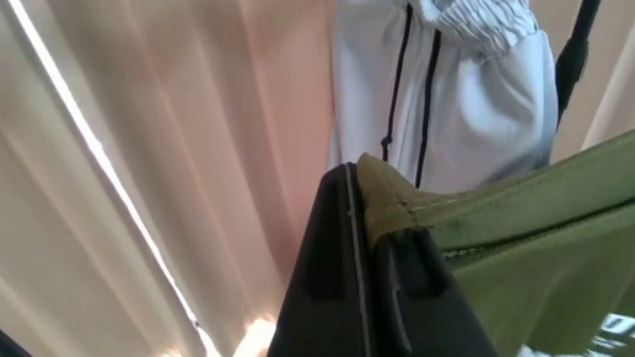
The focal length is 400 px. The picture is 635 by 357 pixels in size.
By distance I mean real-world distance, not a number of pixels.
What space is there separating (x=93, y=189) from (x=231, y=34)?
13.02 inches

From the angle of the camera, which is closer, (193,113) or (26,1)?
(26,1)

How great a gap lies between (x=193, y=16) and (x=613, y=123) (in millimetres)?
1113

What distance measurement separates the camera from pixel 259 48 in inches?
23.91

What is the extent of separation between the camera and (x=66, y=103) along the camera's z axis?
1.814 ft

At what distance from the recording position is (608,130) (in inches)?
42.49

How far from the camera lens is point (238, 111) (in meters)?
0.656

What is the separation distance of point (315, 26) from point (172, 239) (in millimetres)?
466

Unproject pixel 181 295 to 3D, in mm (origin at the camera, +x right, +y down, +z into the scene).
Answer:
(-293, 251, 846)

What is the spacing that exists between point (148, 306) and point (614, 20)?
46.03 inches

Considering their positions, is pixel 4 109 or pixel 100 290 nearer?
pixel 4 109

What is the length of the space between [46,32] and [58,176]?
219 mm

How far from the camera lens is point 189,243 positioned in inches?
30.74

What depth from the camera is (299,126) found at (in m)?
0.720

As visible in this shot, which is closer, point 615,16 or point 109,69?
point 109,69

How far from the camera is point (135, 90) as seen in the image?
0.580 metres

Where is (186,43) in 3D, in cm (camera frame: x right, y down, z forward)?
(-18.7, -19.2, 57.3)

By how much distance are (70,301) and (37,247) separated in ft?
0.482

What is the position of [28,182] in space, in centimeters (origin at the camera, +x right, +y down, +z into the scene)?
(-43.2, 0.6, 59.8)

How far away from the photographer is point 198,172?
2.310 ft

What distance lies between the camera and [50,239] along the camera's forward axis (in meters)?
0.662
